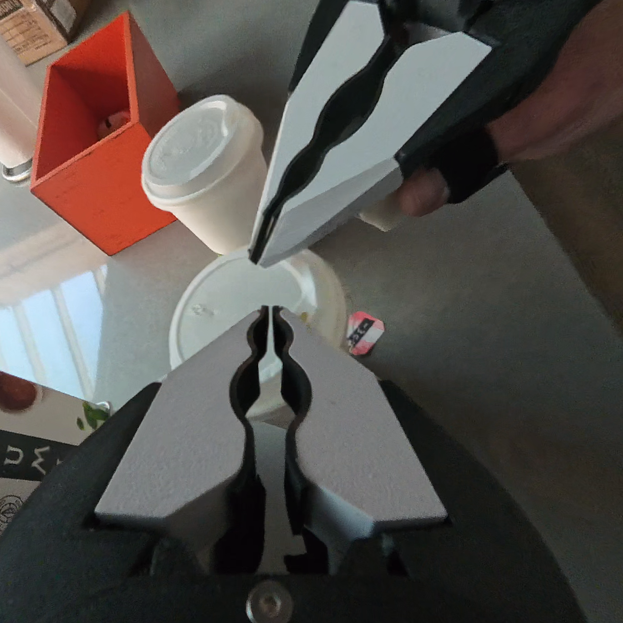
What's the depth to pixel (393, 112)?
It's 0.140m away.
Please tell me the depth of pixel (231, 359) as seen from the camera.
About 0.101m.
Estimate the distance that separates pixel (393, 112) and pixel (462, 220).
My estimate is 0.182m.
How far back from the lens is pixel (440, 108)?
Maybe 0.134m.
